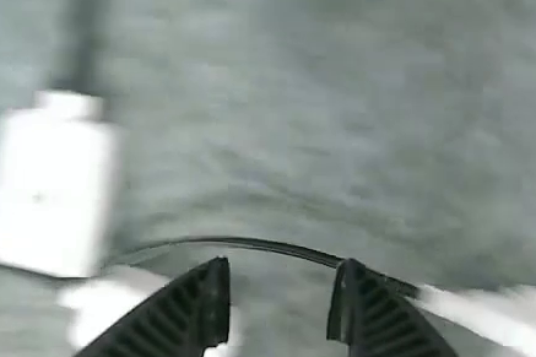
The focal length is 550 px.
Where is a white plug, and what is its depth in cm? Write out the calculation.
Location: (50, 194)
Edge pixels: (37, 272), (68, 92)
Apparent size = sqrt((68 - 37)**2 + (272 - 92)**2) = 183 px
Actual size ~ 5.7 cm
Depth = focal length * actual size / apparent size = 550 * 5.7 / 183 = 17.1 cm
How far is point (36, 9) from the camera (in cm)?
17.7
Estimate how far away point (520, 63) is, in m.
0.182
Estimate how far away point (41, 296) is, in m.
0.204
